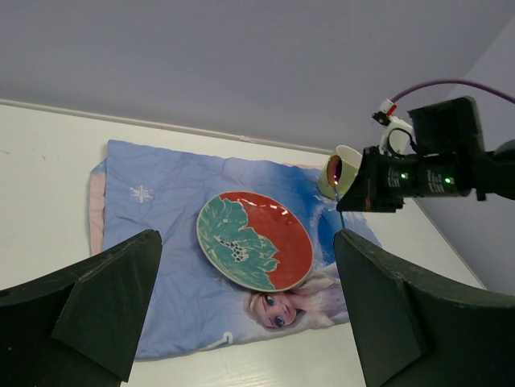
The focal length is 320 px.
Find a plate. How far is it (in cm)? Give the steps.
Position in the image: (251, 237)
Edge pixels: (212, 199), (297, 283)
Apparent size = √((297 − 212)² + (283 − 199)²) = 120 px
Real size ≈ 20.9 cm
Depth = focal length × real size ÷ apparent size = 320 × 20.9 ÷ 120 = 55.7 cm
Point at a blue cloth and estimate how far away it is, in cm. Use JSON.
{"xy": [158, 189], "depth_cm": 56.1}
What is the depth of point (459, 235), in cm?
86.1
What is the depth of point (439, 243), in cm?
80.3
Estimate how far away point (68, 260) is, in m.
0.418
